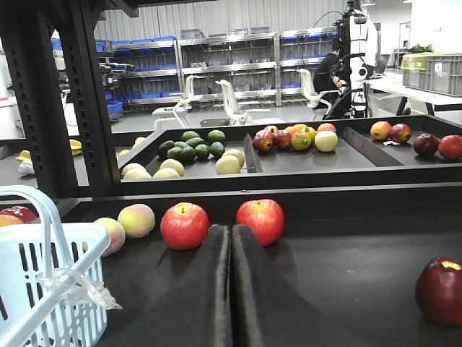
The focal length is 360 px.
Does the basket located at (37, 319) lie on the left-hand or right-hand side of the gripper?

left

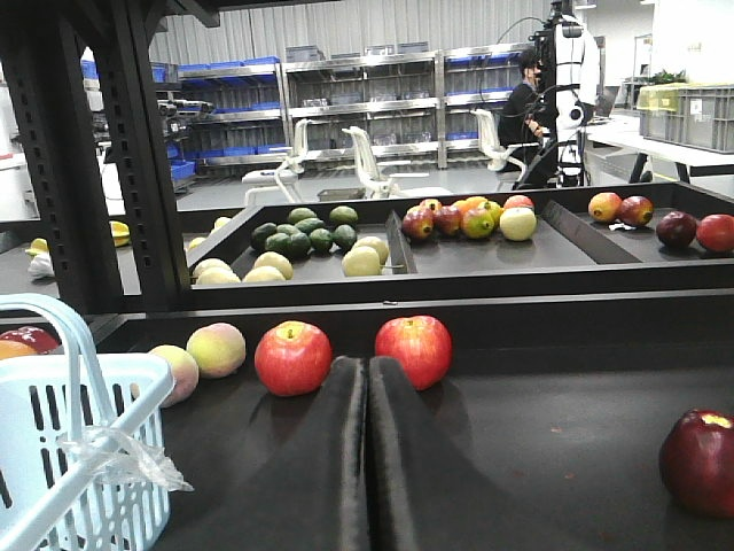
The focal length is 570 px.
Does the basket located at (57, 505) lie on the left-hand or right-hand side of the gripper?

left

